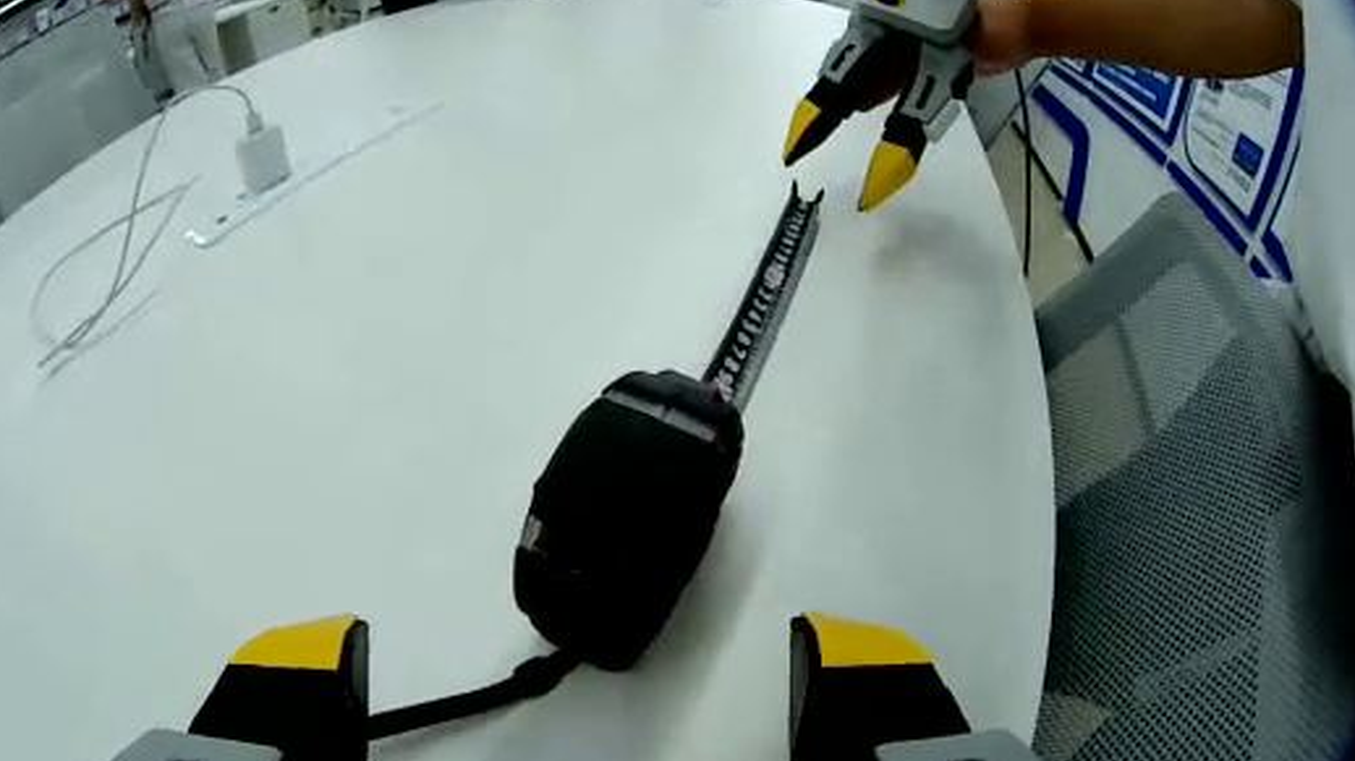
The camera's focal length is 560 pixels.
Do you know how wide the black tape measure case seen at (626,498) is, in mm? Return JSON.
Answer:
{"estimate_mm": 45}
